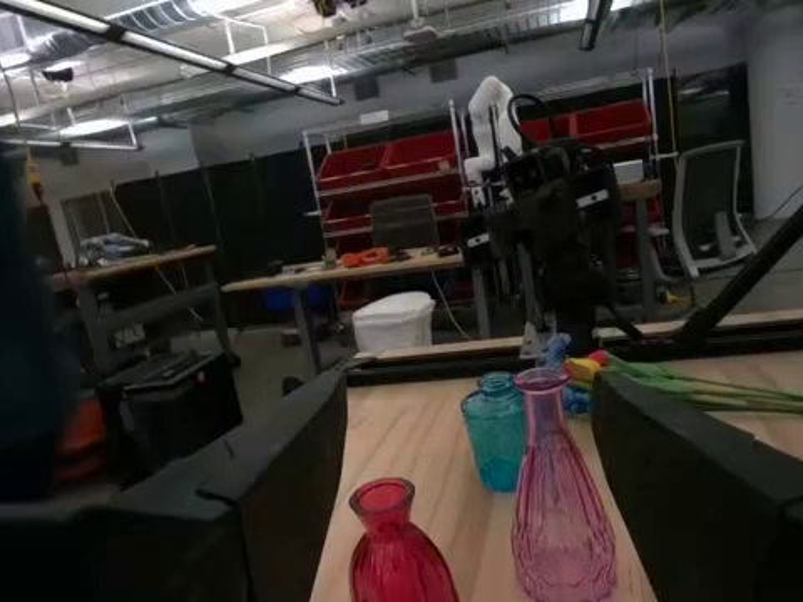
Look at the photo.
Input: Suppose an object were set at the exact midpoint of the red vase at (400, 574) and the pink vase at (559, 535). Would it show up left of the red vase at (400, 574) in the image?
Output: No
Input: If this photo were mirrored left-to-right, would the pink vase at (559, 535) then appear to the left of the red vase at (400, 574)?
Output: Yes
